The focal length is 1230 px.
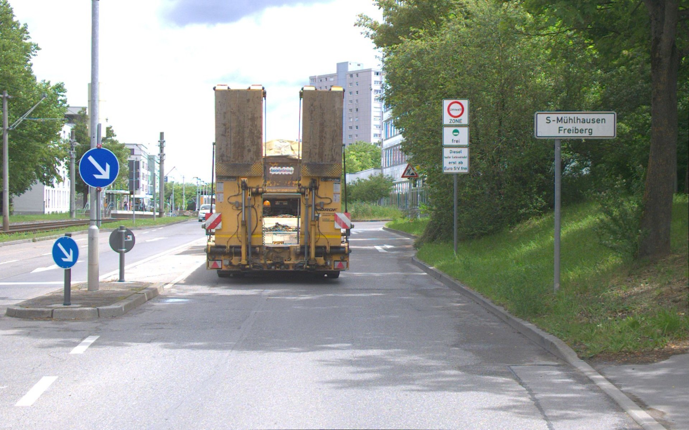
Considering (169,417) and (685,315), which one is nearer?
(169,417)

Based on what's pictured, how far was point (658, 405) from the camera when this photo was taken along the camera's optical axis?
9048mm

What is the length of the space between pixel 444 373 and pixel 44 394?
3.50 meters

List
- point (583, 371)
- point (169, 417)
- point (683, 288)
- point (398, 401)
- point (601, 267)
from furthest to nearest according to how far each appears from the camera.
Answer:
1. point (601, 267)
2. point (683, 288)
3. point (583, 371)
4. point (398, 401)
5. point (169, 417)

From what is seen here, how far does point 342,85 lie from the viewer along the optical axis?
21301 millimetres

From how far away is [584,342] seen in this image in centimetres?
1200

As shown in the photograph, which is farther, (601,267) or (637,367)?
(601,267)

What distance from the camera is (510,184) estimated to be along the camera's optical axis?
33.6 metres

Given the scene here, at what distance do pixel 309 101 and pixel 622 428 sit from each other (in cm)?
1358

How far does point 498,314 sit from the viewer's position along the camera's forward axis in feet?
53.5

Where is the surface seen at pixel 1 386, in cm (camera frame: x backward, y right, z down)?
(-989, -274, 140)

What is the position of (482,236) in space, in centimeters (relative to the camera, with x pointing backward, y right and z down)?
(-3288, 376, 68)

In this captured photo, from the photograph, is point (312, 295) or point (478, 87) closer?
point (312, 295)

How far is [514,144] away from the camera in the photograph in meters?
34.1

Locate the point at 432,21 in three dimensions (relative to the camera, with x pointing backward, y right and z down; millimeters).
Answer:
(-34852, 2548, -5331)

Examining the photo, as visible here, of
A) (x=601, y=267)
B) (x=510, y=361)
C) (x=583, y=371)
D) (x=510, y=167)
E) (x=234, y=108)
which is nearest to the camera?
(x=583, y=371)

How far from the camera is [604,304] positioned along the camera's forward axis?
13.4 metres

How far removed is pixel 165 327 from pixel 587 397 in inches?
246

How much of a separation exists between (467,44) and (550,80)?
98.4 inches

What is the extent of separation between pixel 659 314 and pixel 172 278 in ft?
36.2

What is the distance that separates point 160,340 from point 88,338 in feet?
2.50

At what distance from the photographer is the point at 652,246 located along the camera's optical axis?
16.3 m

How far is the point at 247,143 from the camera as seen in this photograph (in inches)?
827
